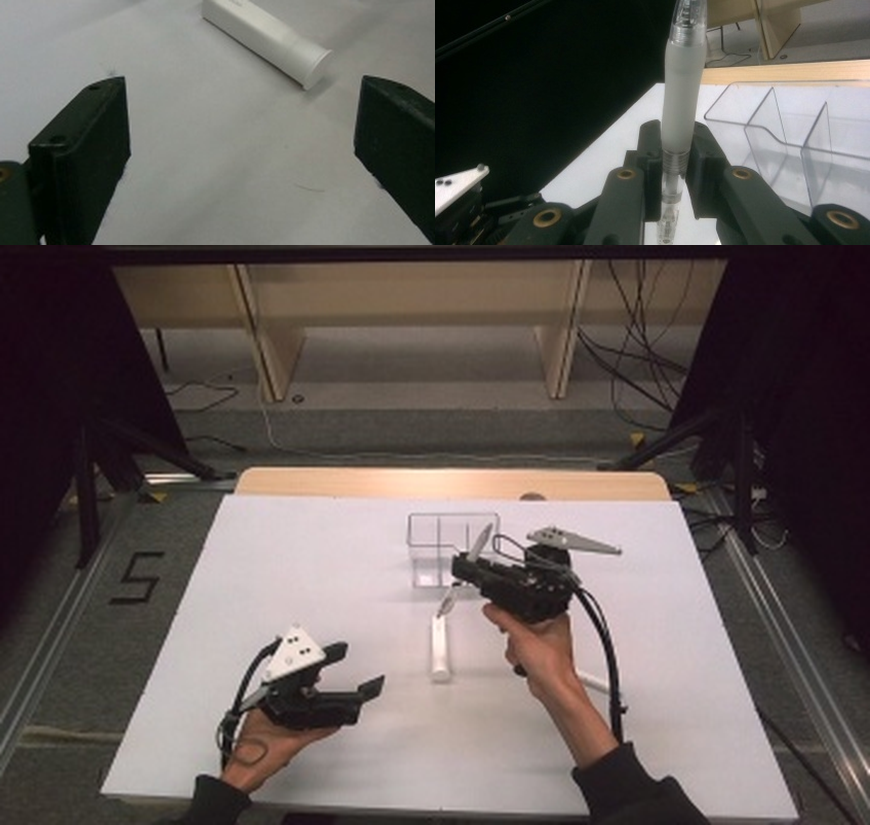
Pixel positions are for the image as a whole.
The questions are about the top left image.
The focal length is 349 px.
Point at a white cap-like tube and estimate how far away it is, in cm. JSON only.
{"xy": [267, 34], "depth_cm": 20.6}
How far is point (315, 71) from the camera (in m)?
0.20
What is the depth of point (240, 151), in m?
0.17
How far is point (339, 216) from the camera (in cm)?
15.8
